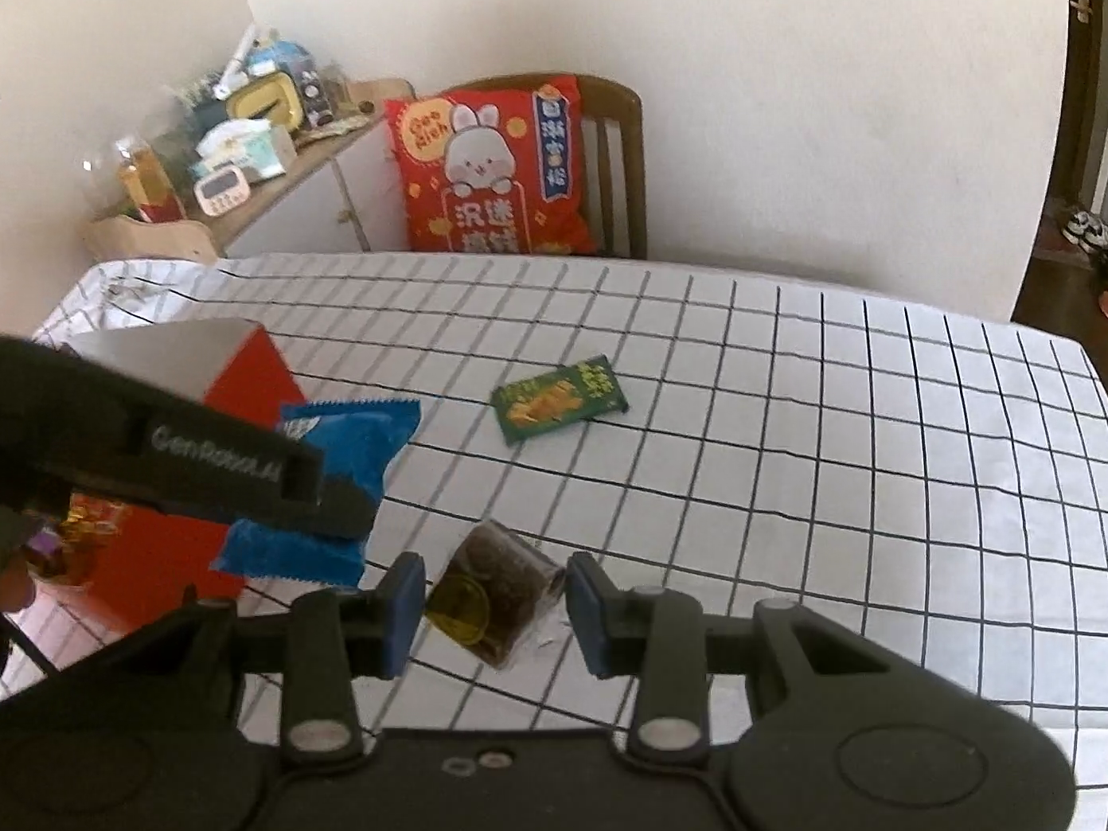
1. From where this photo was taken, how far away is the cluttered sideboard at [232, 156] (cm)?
About 78.7 cm.
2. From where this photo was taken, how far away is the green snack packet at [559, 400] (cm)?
About 38.8 cm.
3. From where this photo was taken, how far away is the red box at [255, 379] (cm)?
About 35.8 cm.
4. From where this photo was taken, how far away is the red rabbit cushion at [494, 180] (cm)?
About 96.7 cm.
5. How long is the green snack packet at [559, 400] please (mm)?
I'd guess 87 mm.
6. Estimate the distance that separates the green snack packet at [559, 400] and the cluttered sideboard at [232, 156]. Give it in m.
Straight line: 0.728 m.
